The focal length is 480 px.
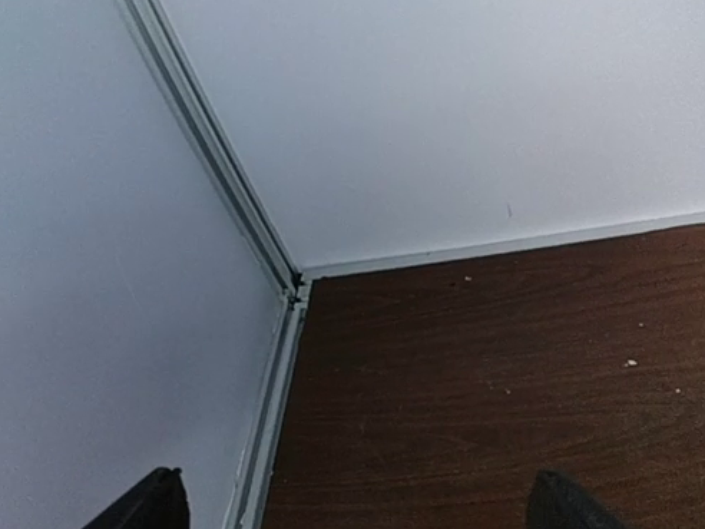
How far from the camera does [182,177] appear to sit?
47.3 centimetres

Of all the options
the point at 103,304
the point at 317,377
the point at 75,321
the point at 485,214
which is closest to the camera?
the point at 75,321

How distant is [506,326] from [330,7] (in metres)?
0.368

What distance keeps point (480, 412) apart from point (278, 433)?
8.30 inches

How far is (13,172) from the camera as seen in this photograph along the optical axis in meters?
0.271

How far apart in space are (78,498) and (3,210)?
0.207m

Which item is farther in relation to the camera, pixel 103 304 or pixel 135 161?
pixel 135 161

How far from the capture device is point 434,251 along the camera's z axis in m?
0.607

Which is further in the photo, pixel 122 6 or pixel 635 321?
pixel 635 321

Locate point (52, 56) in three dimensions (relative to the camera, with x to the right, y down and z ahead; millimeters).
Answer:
(-237, -162, 305)

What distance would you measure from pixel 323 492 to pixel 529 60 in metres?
0.461

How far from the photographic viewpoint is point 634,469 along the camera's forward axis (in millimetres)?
341

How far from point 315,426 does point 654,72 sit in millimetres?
508

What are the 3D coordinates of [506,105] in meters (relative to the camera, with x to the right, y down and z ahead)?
(0.158, -0.163, 0.460)

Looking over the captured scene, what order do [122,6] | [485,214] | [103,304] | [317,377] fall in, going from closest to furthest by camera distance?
[103,304] → [122,6] → [317,377] → [485,214]

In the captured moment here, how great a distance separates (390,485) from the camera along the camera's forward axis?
411 mm

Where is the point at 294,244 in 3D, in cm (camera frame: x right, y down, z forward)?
(-7.7, -2.7, 64.0)

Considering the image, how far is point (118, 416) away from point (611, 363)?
446 mm

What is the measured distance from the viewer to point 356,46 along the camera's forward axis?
0.435 metres

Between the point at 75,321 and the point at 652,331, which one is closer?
the point at 75,321

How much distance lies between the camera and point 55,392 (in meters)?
0.285

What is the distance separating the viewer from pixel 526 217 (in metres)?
0.558

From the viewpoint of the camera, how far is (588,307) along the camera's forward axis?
47.5 centimetres
